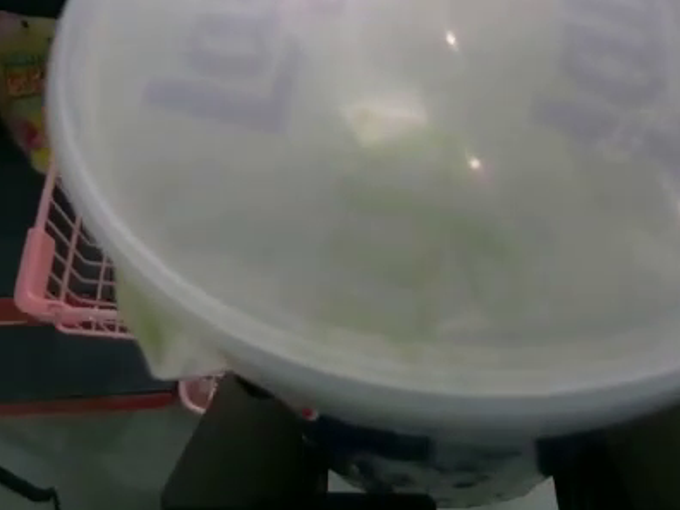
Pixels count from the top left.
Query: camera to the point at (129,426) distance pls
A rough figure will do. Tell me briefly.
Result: Its depth is about 116 cm.
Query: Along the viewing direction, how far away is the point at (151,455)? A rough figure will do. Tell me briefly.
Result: It's 114 cm away.
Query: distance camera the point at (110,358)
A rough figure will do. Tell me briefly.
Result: 110 cm or so.
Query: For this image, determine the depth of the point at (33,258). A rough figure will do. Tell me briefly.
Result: About 51 cm from the camera.
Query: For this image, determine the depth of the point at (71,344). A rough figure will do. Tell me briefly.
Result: Close to 108 cm.
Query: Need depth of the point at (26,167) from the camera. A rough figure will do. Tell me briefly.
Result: Looks like 80 cm.
